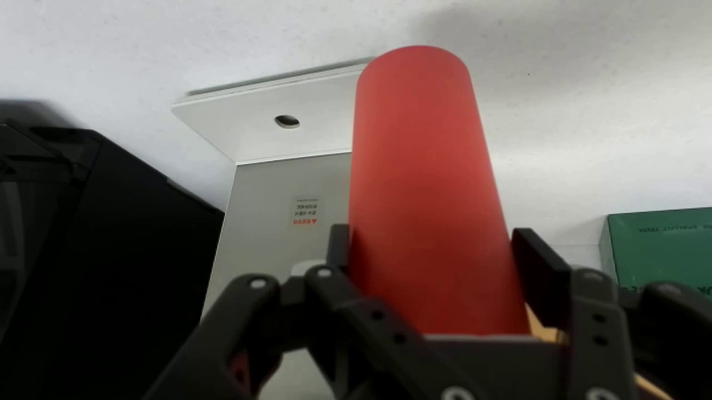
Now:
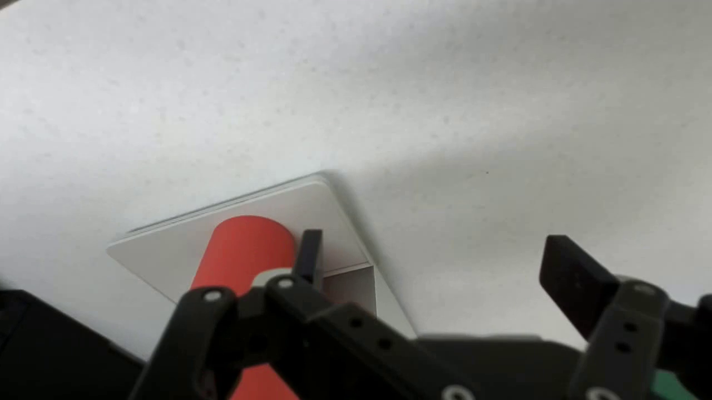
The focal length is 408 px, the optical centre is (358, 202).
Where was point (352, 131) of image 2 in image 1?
[406, 24]
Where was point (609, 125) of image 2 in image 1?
[664, 43]
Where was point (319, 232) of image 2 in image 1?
on the gripper
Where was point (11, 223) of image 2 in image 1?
[83, 74]
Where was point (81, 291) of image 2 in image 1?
[144, 136]
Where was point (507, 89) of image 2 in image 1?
out of view
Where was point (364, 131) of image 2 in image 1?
[417, 25]
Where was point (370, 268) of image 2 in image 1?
hidden
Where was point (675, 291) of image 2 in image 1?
[676, 193]
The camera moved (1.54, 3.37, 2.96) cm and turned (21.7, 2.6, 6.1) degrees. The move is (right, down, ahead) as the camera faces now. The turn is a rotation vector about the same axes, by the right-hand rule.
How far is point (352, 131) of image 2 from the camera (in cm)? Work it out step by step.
Same point in image 1: (406, 24)
Lens distortion: small
With the camera's turn undone = (406, 24) rotated by (-21.7, -2.6, -6.1) degrees = (374, 186)
Shift in y = 186 - 131 = 55 px
Pixels from centre = 186 - 202 = -16 px
Depth = (focal length × move down - pixels from centre × move ahead) / shift = (408 × 3.37 - (-16) × 2.96) / 55 = (1374.96 - (-47.36)) / 55 = 1422.32 / 55 = 25.9 cm
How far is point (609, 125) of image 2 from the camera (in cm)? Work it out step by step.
Same point in image 1: (664, 43)
Lens distortion: small
With the camera's turn undone = (664, 43) rotated by (-21.7, -2.6, -6.1) degrees = (605, 180)
Shift in y = 180 - 125 = 55 px
Pixels from centre = 180 - 202 = -22 px
Depth = (focal length × move down - pixels from centre × move ahead) / shift = (408 × 3.37 - (-22) × 2.96) / 55 = (1374.96 - (-65.12)) / 55 = 1440.08 / 55 = 26.2 cm
